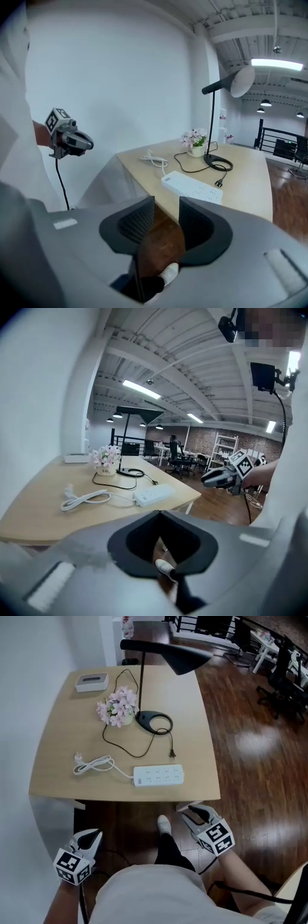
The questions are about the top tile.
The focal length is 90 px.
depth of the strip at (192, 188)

0.288 m

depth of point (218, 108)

1.326 m

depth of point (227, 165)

0.429 m

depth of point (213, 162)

0.487 m

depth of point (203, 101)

1.175 m

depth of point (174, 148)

0.811 m

